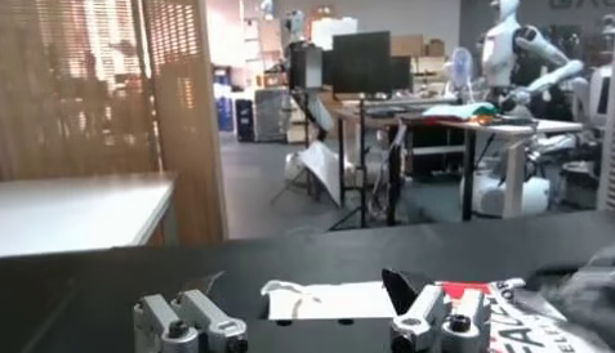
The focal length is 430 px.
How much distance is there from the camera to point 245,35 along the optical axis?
20.669 ft

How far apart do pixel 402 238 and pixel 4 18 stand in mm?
1289

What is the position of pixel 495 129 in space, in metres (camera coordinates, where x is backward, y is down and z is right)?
(-1.732, -0.189, 0.755)

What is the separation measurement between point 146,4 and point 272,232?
194.7 cm

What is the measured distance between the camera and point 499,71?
2.862 metres

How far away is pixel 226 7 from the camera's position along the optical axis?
619.2cm

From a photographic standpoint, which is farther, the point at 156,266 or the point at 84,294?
the point at 156,266

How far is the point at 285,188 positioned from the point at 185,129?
2740 millimetres

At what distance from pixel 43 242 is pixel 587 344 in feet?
2.575

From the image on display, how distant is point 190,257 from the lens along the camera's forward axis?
624 millimetres

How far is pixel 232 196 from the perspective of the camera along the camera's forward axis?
12.548 ft

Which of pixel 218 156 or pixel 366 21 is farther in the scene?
pixel 366 21

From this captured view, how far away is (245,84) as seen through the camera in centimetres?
649.3

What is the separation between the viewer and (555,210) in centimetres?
301.2

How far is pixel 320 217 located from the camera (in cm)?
320.3

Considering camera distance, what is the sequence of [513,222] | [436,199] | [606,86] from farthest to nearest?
[436,199], [606,86], [513,222]

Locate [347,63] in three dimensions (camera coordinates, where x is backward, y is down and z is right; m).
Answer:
(-2.371, -0.626, 0.219)

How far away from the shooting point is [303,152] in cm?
353.1

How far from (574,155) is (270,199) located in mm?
2439

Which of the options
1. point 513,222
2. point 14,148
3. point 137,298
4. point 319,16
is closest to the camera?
point 137,298

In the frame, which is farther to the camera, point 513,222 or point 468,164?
point 468,164

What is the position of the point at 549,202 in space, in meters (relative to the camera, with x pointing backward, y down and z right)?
(-3.097, 0.190, 1.736)

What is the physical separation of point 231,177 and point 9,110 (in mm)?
3271
